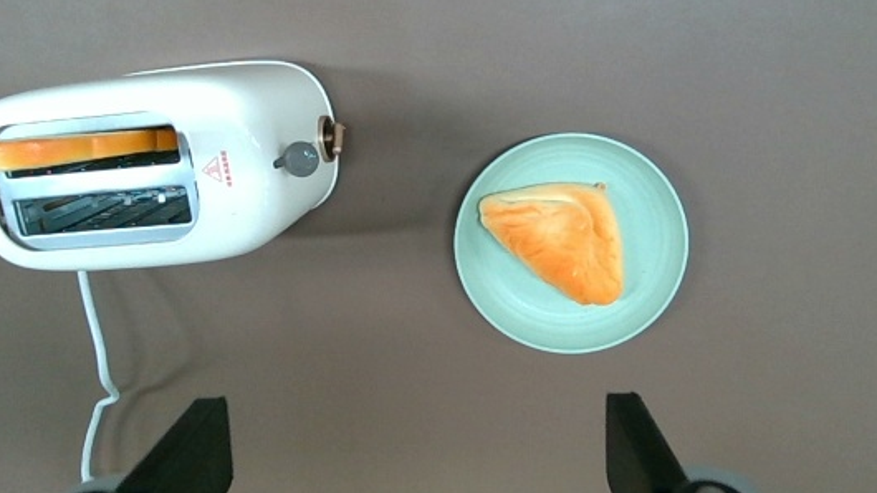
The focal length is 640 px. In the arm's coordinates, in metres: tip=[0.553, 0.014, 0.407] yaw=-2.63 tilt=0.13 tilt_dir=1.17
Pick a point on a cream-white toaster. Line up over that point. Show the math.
Cream-white toaster: at (149, 159)
Spot straight below the gripper: (504, 133)
Error right in the image ≈ -0.232 m
Error up in the image ≈ 0.005 m, ignoring height (the point only appears below the landing spot because of the viewpoint)
Image right, in the arm's axes = (cos(yaw), sin(yaw)) = (cos(-2.63), sin(-2.63)) = (-0.872, -0.490)
Image up, in the arm's axes = (-sin(yaw), cos(yaw)) = (0.490, -0.872)
Move = error right × image right + error up × image up = -0.232 × (-0.872, -0.490) + 0.005 × (0.490, -0.872) = (0.205, 0.109) m
Goal = tip + move = (0.553, 0.014) + (0.205, 0.109) = (0.758, 0.123) m
Distance to move = √(0.205² + 0.109²) = 0.232 m
Lined up before the move (within 0.02 m)? 0.232 ≥ 0.02, so no
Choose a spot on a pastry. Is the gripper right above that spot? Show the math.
Pastry: at (556, 239)
Spot straight below the gripper: (504, 133)
Error right in the image ≈ 0.045 m
Error up in the image ≈ -0.081 m
Image right, in the arm's axes = (cos(yaw), sin(yaw)) = (cos(-2.63), sin(-2.63)) = (-0.872, -0.490)
Image up, in the arm's axes = (-sin(yaw), cos(yaw)) = (0.490, -0.872)
Move = error right × image right + error up × image up = 0.045 × (-0.872, -0.490) + (-0.081) × (0.490, -0.872) = (-0.079, 0.049) m
Goal = tip + move = (0.553, 0.014) + (-0.079, 0.049) = (0.474, 0.063) m
Distance to move = √((-0.079)² + 0.049²) = 0.093 m
Lined up (within 0.02 m)? 0.093 ≥ 0.02, so no
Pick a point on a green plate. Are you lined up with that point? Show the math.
Green plate: at (646, 267)
Spot straight below the gripper: (504, 133)
Error right in the image ≈ 0.125 m
Error up in the image ≈ -0.118 m
Image right, in the arm's axes = (cos(yaw), sin(yaw)) = (cos(-2.63), sin(-2.63)) = (-0.872, -0.490)
Image up, in the arm's axes = (-sin(yaw), cos(yaw)) = (0.490, -0.872)
Move = error right × image right + error up × image up = 0.125 × (-0.872, -0.490) + (-0.118) × (0.490, -0.872) = (-0.167, 0.042) m
Goal = tip + move = (0.553, 0.014) + (-0.167, 0.042) = (0.386, 0.056) m
Distance to move = √((-0.167)² + 0.042²) = 0.172 m
Lined up (within 0.02 m)? 0.172 ≥ 0.02, so no
